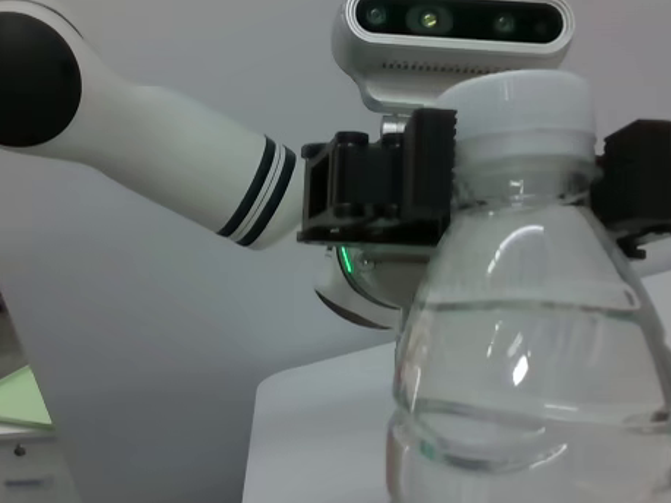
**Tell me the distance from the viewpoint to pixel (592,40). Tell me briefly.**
Pixel (592,40) is at a depth of 31 inches.

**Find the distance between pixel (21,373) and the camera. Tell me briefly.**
Looking through the camera, pixel (21,373) is about 70 inches away.

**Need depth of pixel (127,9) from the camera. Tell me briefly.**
Seen from the camera, pixel (127,9) lies at a depth of 30 inches.

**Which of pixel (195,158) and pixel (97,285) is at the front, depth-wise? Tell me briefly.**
Between pixel (195,158) and pixel (97,285), the lens is nearest to pixel (195,158).

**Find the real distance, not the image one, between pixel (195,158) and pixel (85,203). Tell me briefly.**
A straight line from pixel (195,158) to pixel (85,203) would be 15 inches long.

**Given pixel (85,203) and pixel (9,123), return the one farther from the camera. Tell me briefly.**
Seen from the camera, of pixel (85,203) and pixel (9,123) the further one is pixel (85,203).

